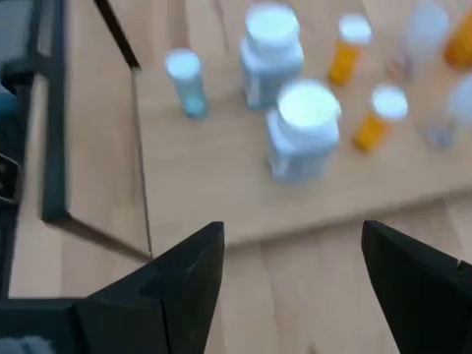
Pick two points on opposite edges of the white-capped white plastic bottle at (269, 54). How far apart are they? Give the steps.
True size ≈ 4.8 cm
Edge pixels: (241, 58), (302, 50)
Apparent size = sqrt((302 - 241)^2 + (58 - 50)^2) = 62 px
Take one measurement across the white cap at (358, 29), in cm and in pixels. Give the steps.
True size ≈ 2.6 cm
Edge pixels: (339, 29), (371, 29)
Apparent size = 371 - 339 = 32 px
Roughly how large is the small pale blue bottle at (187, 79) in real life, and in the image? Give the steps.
True size ≈ 6.6 cm
Edge pixels: (177, 48), (201, 118)
Apparent size = sqrt((201 - 177)^2 + (118 - 48)^2) = 74 px
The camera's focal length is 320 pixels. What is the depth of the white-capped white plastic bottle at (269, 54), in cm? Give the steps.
Depth = focal length * true size / apparent size = 320 * 4.8 / 62 = 24.8 cm
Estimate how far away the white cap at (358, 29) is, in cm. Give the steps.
Depth = focal length * true size / apparent size = 320 * 2.6 / 32 = 26.0 cm
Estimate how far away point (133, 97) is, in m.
0.314
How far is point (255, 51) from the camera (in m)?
0.242
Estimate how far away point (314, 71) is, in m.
0.323
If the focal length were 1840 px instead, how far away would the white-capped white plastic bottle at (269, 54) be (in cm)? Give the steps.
Depth = focal length * true size / apparent size = 1840 * 4.8 / 62 = 142.5 cm
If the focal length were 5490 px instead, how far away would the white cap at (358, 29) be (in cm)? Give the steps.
Depth = focal length * true size / apparent size = 5490 * 2.6 / 32 = 446.1 cm
